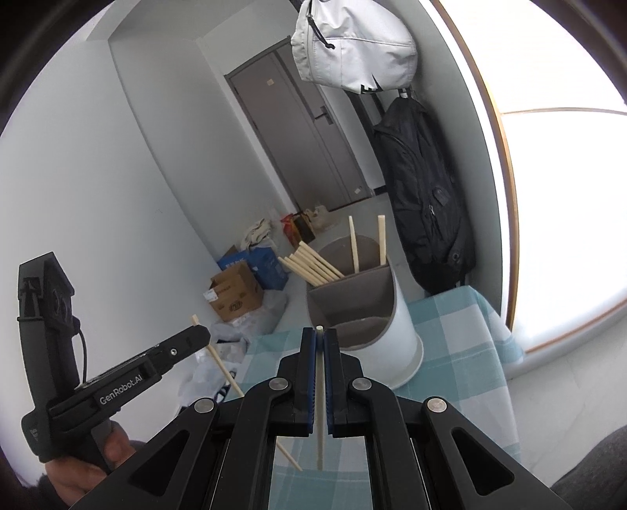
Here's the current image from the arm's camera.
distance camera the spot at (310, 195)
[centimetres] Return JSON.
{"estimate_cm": 257.5}
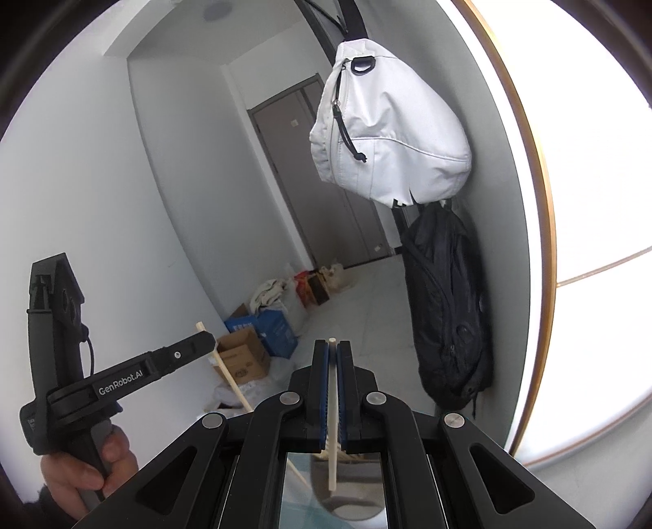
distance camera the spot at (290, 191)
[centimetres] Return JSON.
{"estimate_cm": 243.2}
